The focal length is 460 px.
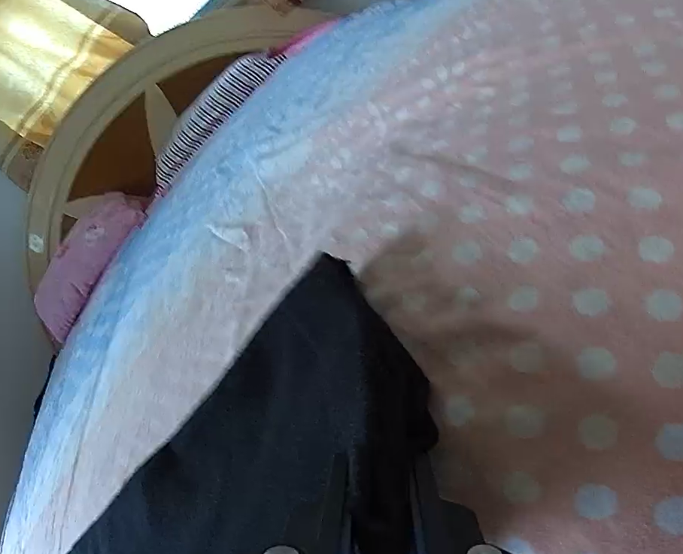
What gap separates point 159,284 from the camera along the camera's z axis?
0.581m

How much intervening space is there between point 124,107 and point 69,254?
62.9 cm

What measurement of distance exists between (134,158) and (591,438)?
76.95 inches

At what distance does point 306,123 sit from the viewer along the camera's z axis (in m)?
0.512

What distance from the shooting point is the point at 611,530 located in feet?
0.287

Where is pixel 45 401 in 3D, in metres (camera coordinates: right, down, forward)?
(-0.912, 0.337, 1.161)

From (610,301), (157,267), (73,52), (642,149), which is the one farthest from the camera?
(73,52)

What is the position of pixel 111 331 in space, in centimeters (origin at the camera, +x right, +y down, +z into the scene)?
(-39.4, 8.0, 71.7)

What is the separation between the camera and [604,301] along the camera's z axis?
0.422 feet

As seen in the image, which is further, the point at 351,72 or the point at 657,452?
the point at 351,72

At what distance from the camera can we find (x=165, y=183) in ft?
4.931

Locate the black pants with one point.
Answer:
(249,469)

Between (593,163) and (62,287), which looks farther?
(62,287)

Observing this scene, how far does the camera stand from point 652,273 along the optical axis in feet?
0.396

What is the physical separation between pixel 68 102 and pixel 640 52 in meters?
2.027

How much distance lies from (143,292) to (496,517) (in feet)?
2.143

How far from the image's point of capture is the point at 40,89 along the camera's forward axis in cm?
154.0

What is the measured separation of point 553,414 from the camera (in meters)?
0.120
